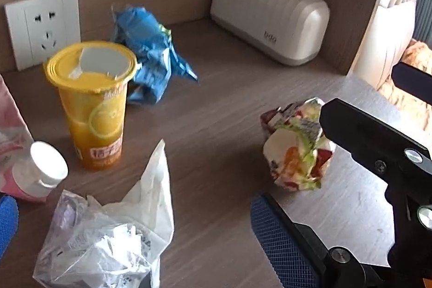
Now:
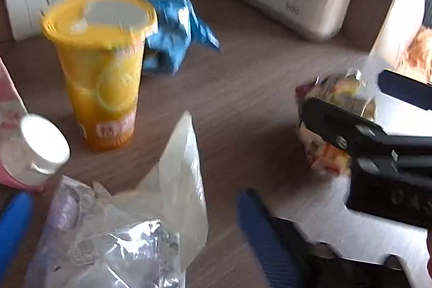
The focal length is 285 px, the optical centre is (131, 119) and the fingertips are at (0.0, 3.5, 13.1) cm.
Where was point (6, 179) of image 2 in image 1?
[17, 192]
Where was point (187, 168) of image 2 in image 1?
[158, 184]
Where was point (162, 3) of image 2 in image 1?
[145, 44]
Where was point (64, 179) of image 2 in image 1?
[64, 192]
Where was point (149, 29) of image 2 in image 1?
[130, 75]
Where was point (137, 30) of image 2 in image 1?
[121, 77]
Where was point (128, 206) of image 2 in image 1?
[114, 214]
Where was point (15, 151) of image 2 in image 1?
[25, 170]
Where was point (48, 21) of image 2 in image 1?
[49, 65]
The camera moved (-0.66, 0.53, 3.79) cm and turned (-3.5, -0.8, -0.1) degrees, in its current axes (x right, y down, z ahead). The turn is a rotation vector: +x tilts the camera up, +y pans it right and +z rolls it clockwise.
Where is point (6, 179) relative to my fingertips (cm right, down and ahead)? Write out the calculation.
Match in image 1: (17, 192)
Lens distortion: noticeable, but triangulation still works here
Corrected for the turn = (17, 192) rotated by (3.5, 0.8, 0.1) degrees = (23, 173)
Parallax in x = 23 - 6 = 17 px
Pixels from centre = 23 - 131 = -108 px
Depth = (focal length * move right - pixels from centre * move ahead) / parallax = (285 * (-0.66) - (-108) * 3.79) / 17 = (-188.1 - (-409.32)) / 17 = 221.22 / 17 = 13.0 cm
Right of the camera ~ -6.2 cm
Down from the camera ~ 3.0 cm
From the fingertips = (right, down, depth) - fingertips = (-6.2, 3.0, 13.0) - (0.0, 3.5, 13.1) = (-6.2, -0.5, -0.1) cm
Between the fingers? no
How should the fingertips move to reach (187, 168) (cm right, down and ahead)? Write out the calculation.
Match in image 1: (158, 184)
Lens distortion: small
Corrected for the turn = (158, 184) rotated by (3.5, 0.8, 0.1) degrees = (162, 166)
Parallax in x = 162 - 187 = -25 px
Pixels from centre = 162 - 131 = 31 px
Depth = (focal length * move right - pixels from centre * move ahead) / parallax = (285 * (-0.66) - 31 * 3.79) / (-25) = (-188.1 - 117.49) / (-25) = -305.59 / (-25) = 12.2 cm
Right of the camera = (x - centre x) * depth / focal length = (187 - 131) * 12.2 / 285 = 2.4 cm
Down from the camera = (y - centre y) * depth / focal length = (168 - 119) * 12.2 / 285 = 2.1 cm
From the fingertips = (right, down, depth) - fingertips = (2.4, 2.1, 12.2) - (0.0, 3.5, 13.1) = (2.4, -1.4, -0.9) cm
Between the fingers? maybe
